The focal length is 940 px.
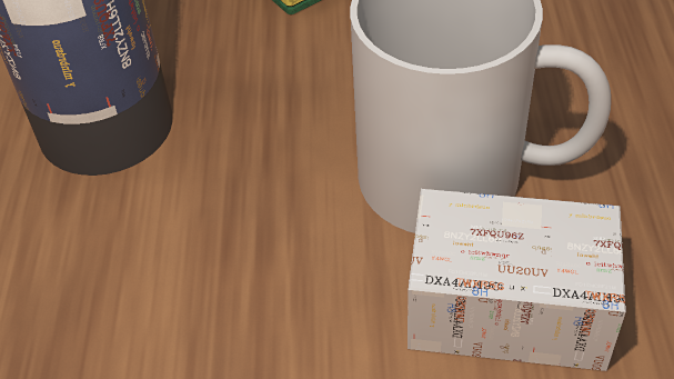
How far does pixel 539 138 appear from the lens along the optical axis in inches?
20.14

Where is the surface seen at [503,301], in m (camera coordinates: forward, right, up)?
(0.391, 0.069, -0.046)

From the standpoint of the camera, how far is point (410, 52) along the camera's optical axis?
48.3 cm

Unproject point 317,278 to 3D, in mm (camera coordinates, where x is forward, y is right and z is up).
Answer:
(459, -10, -43)

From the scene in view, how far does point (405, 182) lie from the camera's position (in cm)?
44.8

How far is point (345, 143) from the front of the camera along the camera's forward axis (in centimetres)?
51.6

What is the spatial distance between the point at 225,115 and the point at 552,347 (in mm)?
228

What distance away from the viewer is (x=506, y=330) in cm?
40.7

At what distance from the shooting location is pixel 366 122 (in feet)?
1.443

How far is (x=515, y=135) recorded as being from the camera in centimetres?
43.8

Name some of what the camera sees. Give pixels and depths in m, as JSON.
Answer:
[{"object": "box", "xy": [516, 279], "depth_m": 0.394}, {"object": "mug", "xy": [453, 107], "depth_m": 0.403}]

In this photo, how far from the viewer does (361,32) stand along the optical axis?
0.407 m
